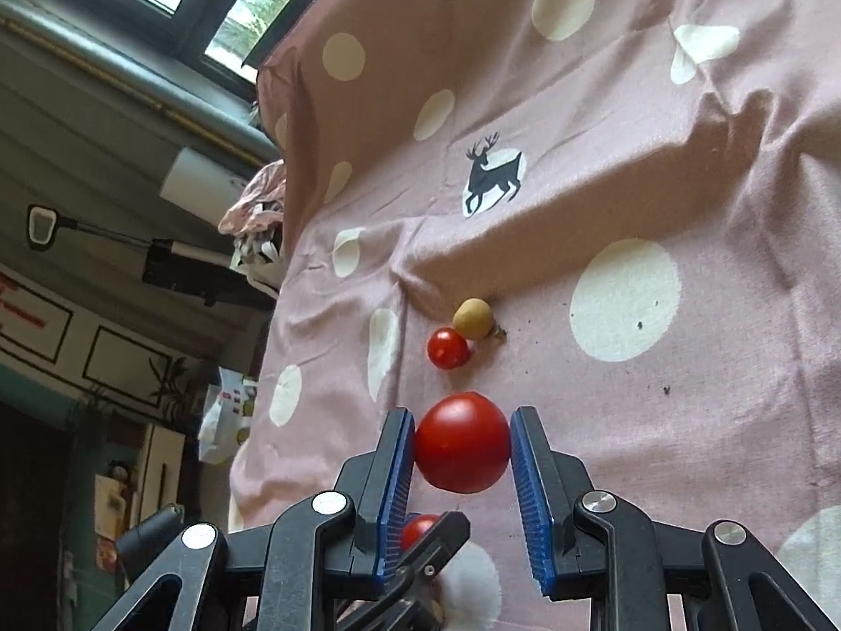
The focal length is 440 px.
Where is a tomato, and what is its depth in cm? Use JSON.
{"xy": [462, 443], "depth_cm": 11.6}
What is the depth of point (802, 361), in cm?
13.1
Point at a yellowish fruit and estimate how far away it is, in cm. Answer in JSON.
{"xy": [474, 320], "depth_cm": 27.7}
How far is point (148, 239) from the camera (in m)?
1.275
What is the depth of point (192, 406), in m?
1.917
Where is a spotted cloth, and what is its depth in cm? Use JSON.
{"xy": [644, 97], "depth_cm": 25.9}
